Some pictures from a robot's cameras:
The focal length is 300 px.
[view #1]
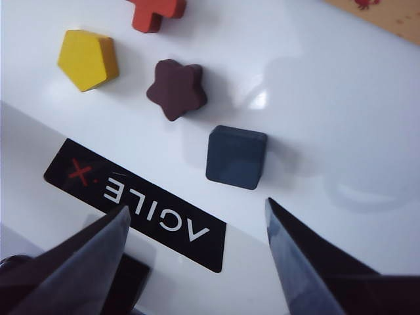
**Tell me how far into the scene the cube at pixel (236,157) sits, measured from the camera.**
The cube at pixel (236,157) appears at a camera distance of 0.162 m.

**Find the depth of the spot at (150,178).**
In this image, the depth of the spot at (150,178) is roughly 0.203 m.

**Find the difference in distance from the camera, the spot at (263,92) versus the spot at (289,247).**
Measured from the camera, the spot at (263,92) sits behind the spot at (289,247) by 0.059 m.

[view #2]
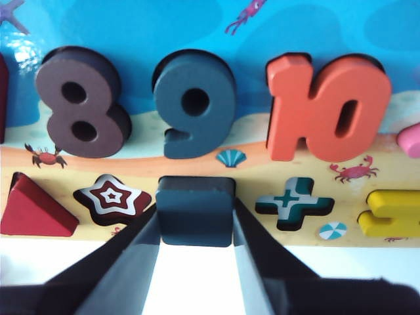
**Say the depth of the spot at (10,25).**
Seen from the camera, the spot at (10,25) lies at a depth of 0.090 m.

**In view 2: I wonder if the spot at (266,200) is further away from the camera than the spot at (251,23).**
Yes.

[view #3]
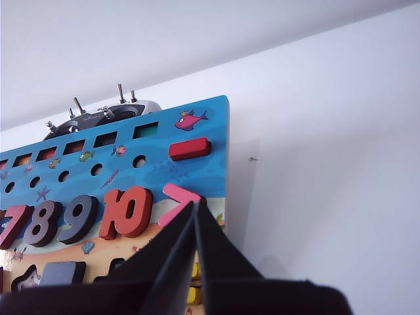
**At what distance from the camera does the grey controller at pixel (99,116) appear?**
From the lens, the grey controller at pixel (99,116) is about 0.347 m away.

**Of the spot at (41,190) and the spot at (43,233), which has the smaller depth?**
In the depth comparison of the spot at (41,190) and the spot at (43,233), the closer one is the spot at (43,233).

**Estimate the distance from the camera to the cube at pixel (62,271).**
Measured from the camera, the cube at pixel (62,271) is 0.204 m away.

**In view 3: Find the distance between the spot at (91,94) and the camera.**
The spot at (91,94) appears at a camera distance of 0.608 m.

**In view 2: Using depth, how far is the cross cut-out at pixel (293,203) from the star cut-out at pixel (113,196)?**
The distance of the cross cut-out at pixel (293,203) from the star cut-out at pixel (113,196) is about 0.085 m.

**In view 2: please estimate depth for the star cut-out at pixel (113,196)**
The distance from the camera to the star cut-out at pixel (113,196) is 0.141 m.

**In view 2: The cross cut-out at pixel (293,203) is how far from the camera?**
The range from the camera to the cross cut-out at pixel (293,203) is 0.141 m.

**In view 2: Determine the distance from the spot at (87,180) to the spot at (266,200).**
distance from the spot at (87,180) to the spot at (266,200) is roughly 0.081 m

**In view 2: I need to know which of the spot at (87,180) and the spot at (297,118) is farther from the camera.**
Ranking the spot at (87,180) and the spot at (297,118) by depth, the farther comes out as the spot at (87,180).

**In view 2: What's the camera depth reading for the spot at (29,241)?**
From where the picture was taken, the spot at (29,241) is about 0.157 m away.

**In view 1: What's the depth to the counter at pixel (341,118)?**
From where the picture was taken, the counter at pixel (341,118) is about 0.151 m away.

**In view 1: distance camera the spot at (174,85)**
From the lens, the spot at (174,85) is about 0.159 m away.

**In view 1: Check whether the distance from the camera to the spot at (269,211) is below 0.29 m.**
Yes.

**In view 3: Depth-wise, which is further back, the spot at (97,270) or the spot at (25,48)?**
Comparing the spot at (25,48) and the spot at (97,270), the more distant object is the spot at (25,48).

